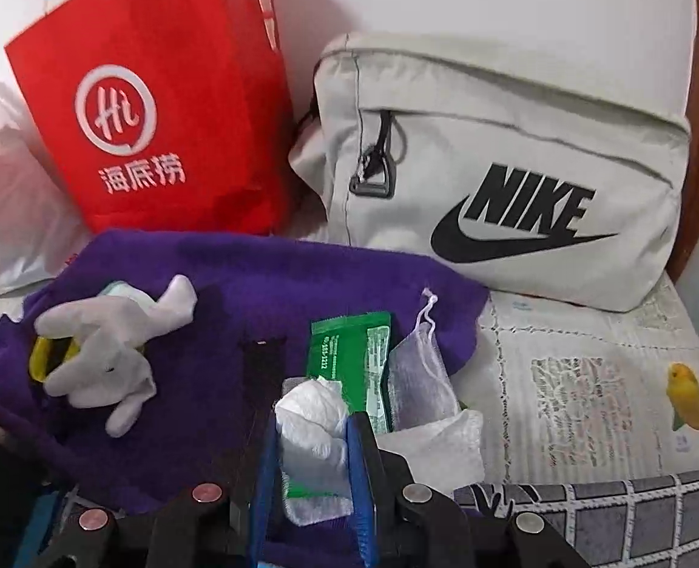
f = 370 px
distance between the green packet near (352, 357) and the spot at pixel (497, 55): 0.243m.
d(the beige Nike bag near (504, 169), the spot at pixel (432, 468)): 0.192m.
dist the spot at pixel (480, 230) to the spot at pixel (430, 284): 0.052m.
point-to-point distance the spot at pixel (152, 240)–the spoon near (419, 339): Spoon not visible.
